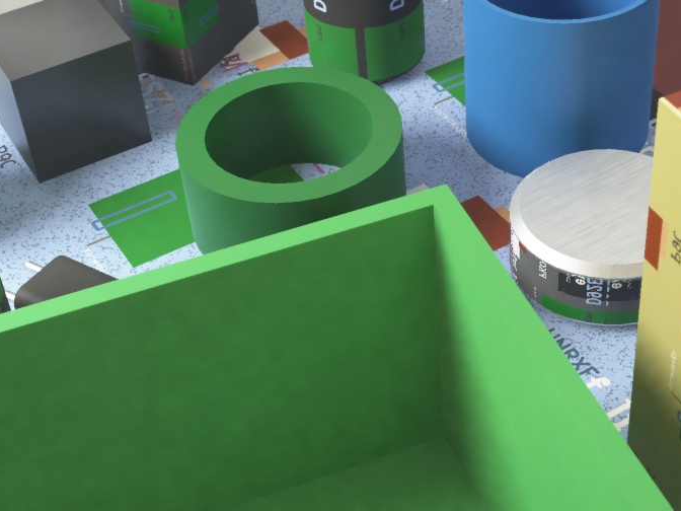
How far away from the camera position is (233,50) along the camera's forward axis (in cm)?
75.5

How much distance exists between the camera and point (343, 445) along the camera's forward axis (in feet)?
1.687

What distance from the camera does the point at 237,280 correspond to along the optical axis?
17.53 inches

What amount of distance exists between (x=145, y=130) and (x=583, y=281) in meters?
0.251

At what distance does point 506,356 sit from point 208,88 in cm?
34.8

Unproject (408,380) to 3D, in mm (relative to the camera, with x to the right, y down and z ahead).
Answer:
(25, 46, 505)

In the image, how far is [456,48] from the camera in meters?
0.740

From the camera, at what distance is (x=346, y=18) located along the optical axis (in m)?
0.687

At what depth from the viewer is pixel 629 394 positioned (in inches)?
21.41

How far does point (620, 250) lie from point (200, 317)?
194 mm

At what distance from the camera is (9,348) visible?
0.430 meters

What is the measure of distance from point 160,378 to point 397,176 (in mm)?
187

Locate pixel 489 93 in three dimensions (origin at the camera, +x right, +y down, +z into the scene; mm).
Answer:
(70, -75, 635)

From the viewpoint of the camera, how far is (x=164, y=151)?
69.0 centimetres

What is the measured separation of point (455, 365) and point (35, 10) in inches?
12.59

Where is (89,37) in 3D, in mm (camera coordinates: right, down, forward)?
(-121, -105, 662)

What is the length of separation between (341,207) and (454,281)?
136mm

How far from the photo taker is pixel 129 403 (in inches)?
18.20
